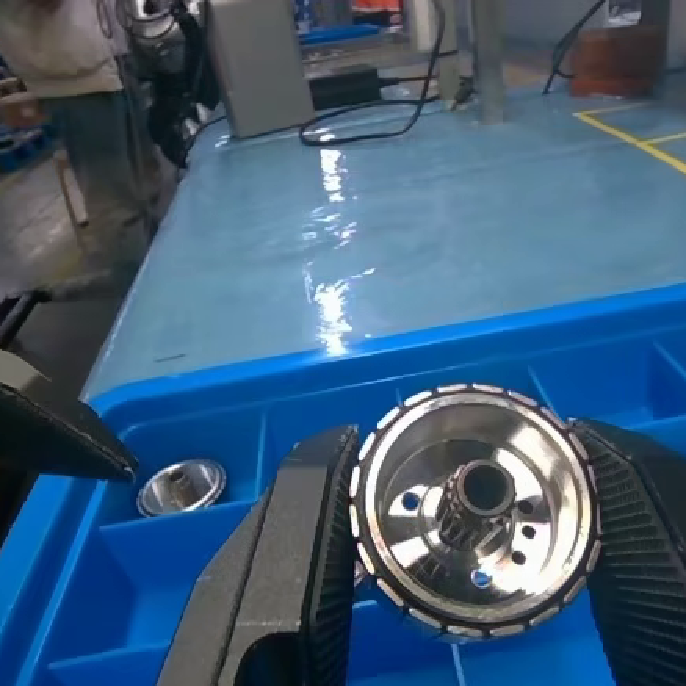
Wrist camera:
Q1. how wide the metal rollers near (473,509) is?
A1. 3.3 cm.

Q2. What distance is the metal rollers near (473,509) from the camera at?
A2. 8.0 cm.

